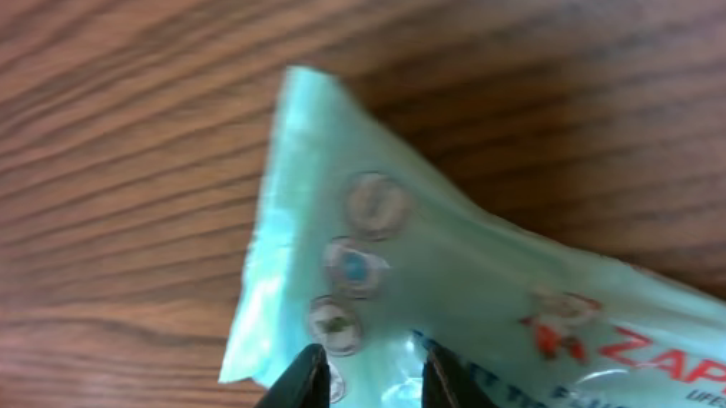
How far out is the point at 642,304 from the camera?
9.3cm

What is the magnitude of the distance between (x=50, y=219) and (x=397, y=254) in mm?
122

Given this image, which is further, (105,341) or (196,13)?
(105,341)

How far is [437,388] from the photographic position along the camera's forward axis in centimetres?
8.0

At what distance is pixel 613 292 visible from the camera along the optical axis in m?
0.094

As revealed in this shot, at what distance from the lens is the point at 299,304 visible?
0.106m

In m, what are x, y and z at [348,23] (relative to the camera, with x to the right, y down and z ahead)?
(-0.003, -0.042, 0.109)

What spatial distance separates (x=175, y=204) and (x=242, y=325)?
0.041 m

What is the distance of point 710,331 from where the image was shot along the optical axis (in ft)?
0.294

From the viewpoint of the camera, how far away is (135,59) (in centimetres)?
12.8

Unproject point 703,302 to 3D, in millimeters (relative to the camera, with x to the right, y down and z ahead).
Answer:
(71, 21, 94)

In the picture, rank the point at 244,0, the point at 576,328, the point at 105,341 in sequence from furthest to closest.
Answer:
the point at 105,341 → the point at 244,0 → the point at 576,328

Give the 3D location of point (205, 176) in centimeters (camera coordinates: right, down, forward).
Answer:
(-4.4, -0.8, 13.2)

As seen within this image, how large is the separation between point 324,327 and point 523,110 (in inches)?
2.59

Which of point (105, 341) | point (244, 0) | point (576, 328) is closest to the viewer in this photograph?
point (576, 328)

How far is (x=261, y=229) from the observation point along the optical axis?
11.4 cm

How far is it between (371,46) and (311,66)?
0.63 inches

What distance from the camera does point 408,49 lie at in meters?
0.106

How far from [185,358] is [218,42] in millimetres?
100

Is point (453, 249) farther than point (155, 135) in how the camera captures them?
No

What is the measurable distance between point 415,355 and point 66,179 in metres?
0.121

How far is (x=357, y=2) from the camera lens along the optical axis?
10.7 centimetres

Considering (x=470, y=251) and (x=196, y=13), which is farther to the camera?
(x=196, y=13)
